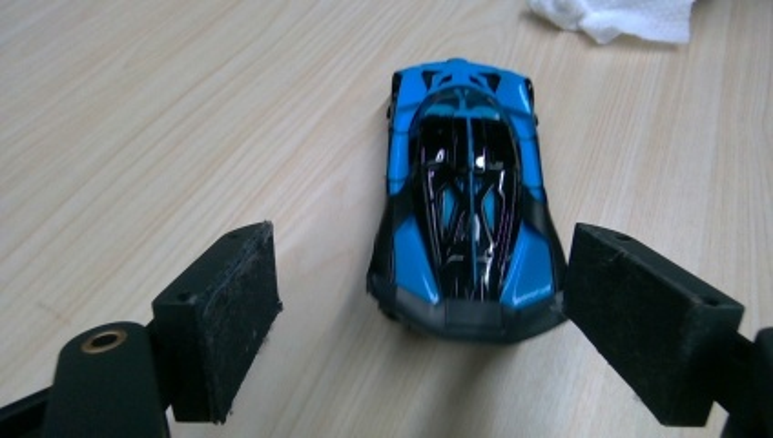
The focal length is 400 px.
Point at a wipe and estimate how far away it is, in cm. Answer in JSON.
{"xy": [653, 20], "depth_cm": 23.1}
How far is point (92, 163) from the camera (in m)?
0.20
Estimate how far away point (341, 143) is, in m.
0.20
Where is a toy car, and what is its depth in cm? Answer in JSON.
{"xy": [465, 271], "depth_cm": 12.8}
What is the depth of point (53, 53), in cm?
24.8
